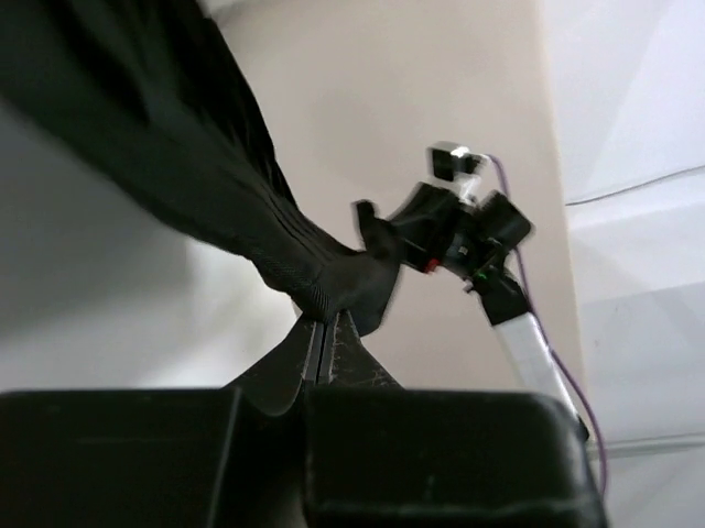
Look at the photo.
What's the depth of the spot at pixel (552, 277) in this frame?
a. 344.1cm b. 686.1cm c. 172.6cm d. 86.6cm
d.
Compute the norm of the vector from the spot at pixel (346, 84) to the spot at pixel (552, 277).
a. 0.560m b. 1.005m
a.
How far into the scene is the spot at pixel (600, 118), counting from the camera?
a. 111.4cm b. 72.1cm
a.
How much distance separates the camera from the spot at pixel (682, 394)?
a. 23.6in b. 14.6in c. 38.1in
c.
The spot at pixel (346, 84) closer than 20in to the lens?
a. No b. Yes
a.
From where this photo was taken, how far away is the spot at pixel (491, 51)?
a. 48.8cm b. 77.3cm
b.
